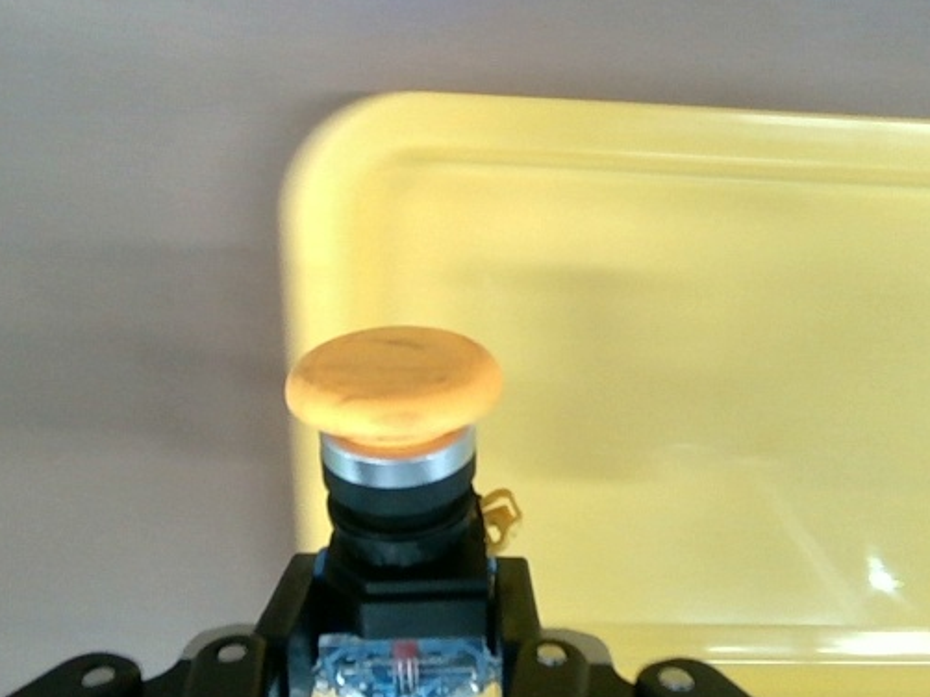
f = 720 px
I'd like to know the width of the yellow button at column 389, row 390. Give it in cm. Somewhere near 3.7 cm.
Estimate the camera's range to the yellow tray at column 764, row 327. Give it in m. Roughly 0.250 m.
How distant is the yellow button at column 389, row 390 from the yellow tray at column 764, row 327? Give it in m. Roughly 0.175 m.
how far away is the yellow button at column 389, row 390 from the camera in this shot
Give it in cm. 12.2 cm or so.
